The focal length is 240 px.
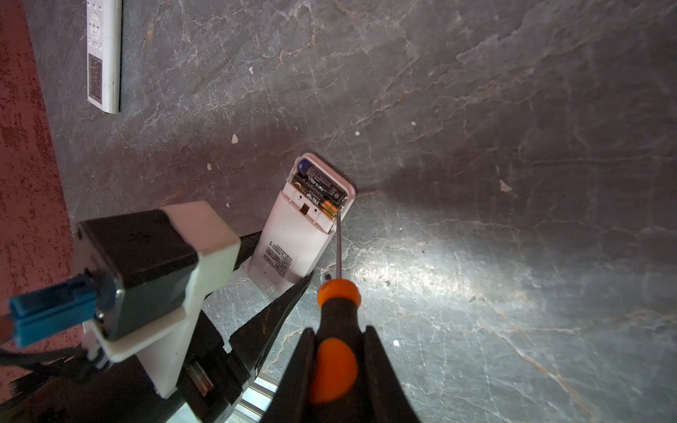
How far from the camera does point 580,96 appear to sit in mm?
114

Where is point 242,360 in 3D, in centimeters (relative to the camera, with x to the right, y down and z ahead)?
(-5.3, 8.3, 13.7)

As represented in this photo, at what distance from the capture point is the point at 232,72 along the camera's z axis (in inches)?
8.51

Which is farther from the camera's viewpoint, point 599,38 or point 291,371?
point 599,38

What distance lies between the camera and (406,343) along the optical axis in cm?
17.5

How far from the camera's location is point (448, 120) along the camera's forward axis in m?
0.142

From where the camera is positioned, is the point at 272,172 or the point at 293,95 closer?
the point at 293,95

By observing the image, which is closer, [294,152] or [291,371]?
[291,371]

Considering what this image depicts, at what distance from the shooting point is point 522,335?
0.459ft

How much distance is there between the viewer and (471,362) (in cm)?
15.5

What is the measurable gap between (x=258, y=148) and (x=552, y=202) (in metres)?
0.209

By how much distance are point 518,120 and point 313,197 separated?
132 mm

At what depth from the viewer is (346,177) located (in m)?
0.178

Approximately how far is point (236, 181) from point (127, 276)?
0.173 m

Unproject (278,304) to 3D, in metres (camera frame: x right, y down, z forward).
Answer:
(-0.040, 0.065, 0.168)

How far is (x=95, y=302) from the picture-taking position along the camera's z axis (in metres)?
0.078

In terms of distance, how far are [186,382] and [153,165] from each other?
269 mm

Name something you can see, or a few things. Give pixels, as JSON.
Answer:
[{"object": "screwdriver", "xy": [339, 294]}]
